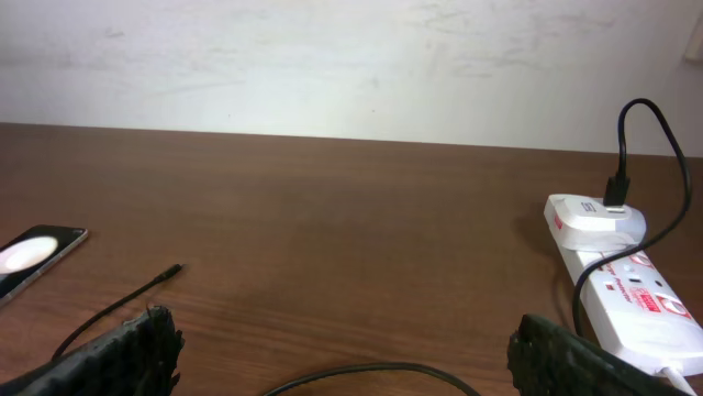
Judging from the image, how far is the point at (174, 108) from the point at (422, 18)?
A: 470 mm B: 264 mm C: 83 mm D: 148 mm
A: 470 mm
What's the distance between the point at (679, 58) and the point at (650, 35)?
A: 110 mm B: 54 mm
B: 54 mm
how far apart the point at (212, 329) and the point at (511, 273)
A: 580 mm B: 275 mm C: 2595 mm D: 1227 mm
B: 275 mm
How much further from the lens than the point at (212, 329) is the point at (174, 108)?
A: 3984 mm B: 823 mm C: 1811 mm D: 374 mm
D: 374 mm
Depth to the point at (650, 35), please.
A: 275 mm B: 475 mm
B: 475 mm
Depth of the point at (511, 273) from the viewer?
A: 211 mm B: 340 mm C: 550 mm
B: 340 mm
